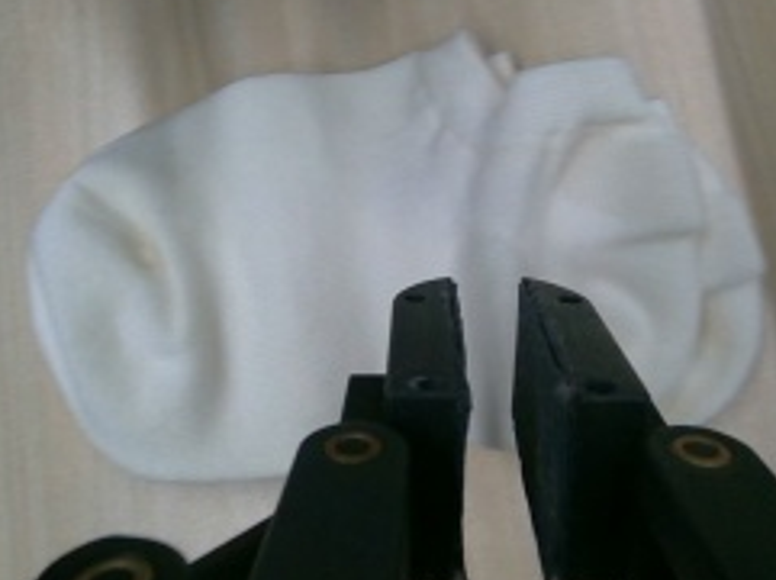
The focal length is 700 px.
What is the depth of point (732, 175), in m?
0.157
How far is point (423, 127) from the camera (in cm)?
16.4
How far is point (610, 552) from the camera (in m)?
0.076
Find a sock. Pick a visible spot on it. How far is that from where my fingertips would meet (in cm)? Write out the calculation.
Where the fingertips would meet: pixel (469, 324), depth ≈ 11.2 cm
Sock: pixel (265, 298), depth ≈ 16.1 cm
Forward = object depth - fingertip depth = 16.1 - 11.2 = 4.9 cm
Right of the fingertips ≈ -4.3 cm
Down from the fingertips ≈ -0.3 cm
Total distance = √(forward² + right² + down²) = √(4.9² + (-4.3)² + (-0.3)²) = 6.5 cm
